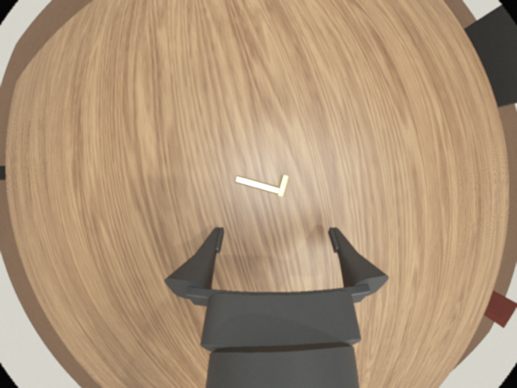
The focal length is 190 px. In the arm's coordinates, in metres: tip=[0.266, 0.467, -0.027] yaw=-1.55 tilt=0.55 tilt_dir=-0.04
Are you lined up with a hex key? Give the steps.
Hex key: at (265, 185)
Spot straight below the gripper: (275, 226)
Error right in the picture ~ -0.009 m
Error up in the picture ~ 0.034 m
Picture right, in the arm's axes = (cos(yaw), sin(yaw)) = (cos(-1.55), sin(-1.55)) = (0.021, -1.000)
Picture up, in the arm's axes = (-sin(yaw), cos(yaw)) = (1.000, 0.021)
Move = error right * picture right + error up * picture up = -0.009 * (0.021, -1.000) + 0.034 * (1.000, 0.021) = (0.034, 0.010) m
Goal = tip + move = (0.266, 0.467) + (0.034, 0.010) = (0.300, 0.477) m
Distance to move = sqrt(0.034**2 + 0.010**2) = 0.035 m
Lined up (within 0.02 m)? 0.035 >= 0.02, so no
